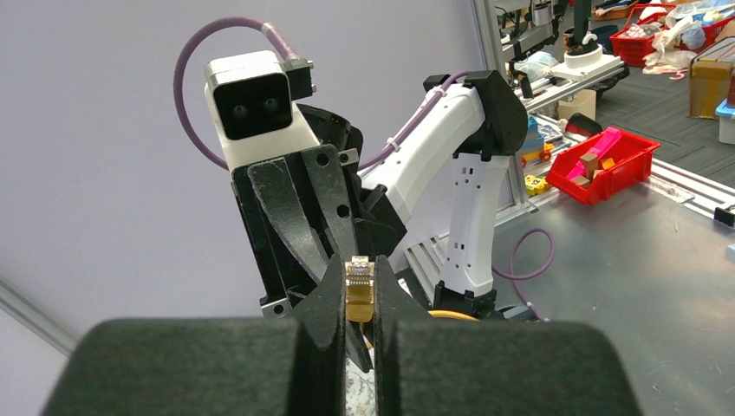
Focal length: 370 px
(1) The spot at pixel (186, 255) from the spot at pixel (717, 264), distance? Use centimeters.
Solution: roughly 94.0 cm
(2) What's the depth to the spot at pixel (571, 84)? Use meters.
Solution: roughly 1.210 m
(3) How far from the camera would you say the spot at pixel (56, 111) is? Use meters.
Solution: roughly 0.594 m
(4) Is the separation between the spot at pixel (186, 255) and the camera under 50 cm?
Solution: no
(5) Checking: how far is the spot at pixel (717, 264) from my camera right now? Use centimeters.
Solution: roughly 57.8 cm
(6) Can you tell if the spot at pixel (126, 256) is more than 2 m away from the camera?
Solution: no
